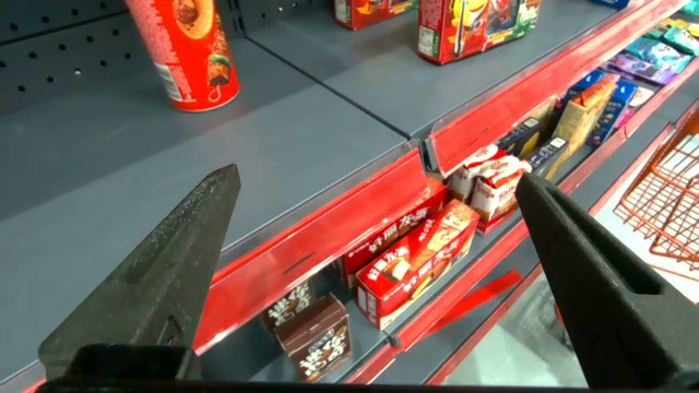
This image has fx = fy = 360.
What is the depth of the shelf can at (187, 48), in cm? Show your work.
Actual span ≈ 6.1 cm
Edges: (153, 60), (224, 37)
Span in the image = √((224 − 153)² + (60 − 37)²) = 75 px
Distance = focal length × actual span ÷ span in the image = 360 × 6.1 ÷ 75 = 29.3 cm
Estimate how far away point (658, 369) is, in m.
0.07
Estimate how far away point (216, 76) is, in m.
0.32
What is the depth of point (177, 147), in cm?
30.0
